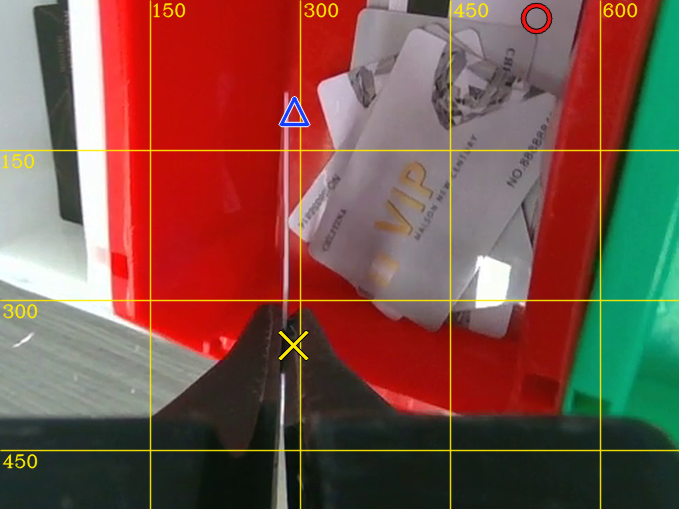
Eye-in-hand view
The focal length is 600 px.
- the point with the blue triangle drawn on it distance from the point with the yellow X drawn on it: 119 millimeters.
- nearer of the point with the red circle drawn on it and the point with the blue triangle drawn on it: The point with the red circle drawn on it.
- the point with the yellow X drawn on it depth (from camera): 113 millimeters.
